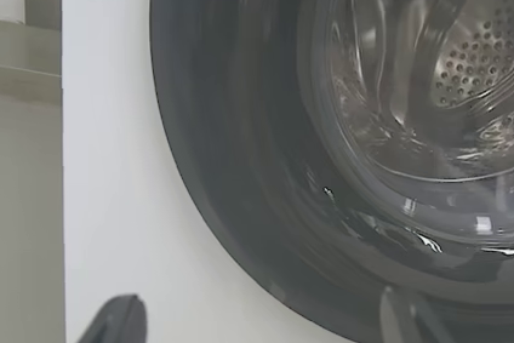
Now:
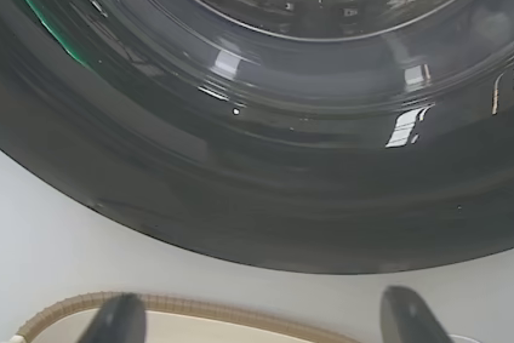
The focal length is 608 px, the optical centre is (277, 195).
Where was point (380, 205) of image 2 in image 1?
out of view
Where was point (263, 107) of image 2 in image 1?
[439, 239]
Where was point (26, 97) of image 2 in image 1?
[287, 243]
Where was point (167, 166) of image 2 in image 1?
[380, 287]
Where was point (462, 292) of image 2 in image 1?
out of view
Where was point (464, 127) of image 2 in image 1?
out of view
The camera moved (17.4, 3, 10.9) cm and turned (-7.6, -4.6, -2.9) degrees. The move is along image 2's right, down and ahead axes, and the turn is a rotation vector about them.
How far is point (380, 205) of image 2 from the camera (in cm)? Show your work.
Match in image 1: out of view, so can't triangulate
Estimated depth ~ 35.3 cm
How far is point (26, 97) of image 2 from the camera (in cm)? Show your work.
Match in image 1: (287, 243)
Lens distortion: small
Corrected for the turn = (287, 243) rotated by (7.6, 4.6, 2.9) degrees = (336, 164)
Shift in x = 336 - 26 = 310 px
Pixels from centre = 336 - 277 = 59 px
Depth = (focal length * move right - pixels from centre * move ahead) / shift = (608 * 17.4 - 59 * 10.9) / 310 = (10579.2 - 643.1) / 310 = 9936.1 / 310 = 32.1 cm
